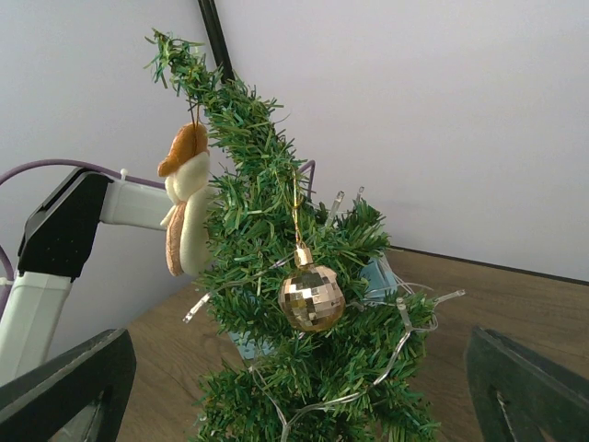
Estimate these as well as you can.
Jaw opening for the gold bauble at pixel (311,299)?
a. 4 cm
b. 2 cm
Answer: a. 4 cm
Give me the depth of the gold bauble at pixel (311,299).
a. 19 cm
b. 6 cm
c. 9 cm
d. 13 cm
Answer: a. 19 cm
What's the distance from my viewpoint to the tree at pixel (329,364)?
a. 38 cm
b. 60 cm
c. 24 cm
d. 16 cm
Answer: c. 24 cm
